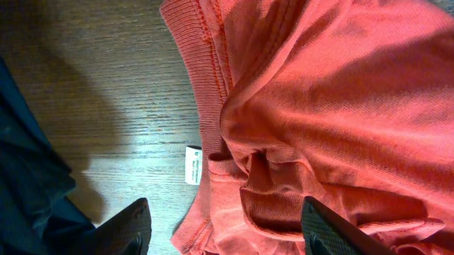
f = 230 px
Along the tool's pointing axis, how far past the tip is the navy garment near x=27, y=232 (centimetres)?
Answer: Roughly 2.4 centimetres.
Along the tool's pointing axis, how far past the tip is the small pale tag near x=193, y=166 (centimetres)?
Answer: Roughly 6.0 centimetres.
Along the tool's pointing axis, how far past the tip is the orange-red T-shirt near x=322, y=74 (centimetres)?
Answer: Roughly 3.6 centimetres.
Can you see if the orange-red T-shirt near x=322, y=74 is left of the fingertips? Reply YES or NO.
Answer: NO.
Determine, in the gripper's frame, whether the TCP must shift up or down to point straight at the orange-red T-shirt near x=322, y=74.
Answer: Go up.
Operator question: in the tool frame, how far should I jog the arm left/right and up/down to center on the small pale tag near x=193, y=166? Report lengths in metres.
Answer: It's 0.023 metres left and 0.021 metres down in the gripper's frame.
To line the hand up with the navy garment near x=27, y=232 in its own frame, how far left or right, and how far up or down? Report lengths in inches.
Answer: The alignment correction needed for the navy garment near x=27, y=232 in the tool frame is 4.7 inches left and 1.7 inches down.
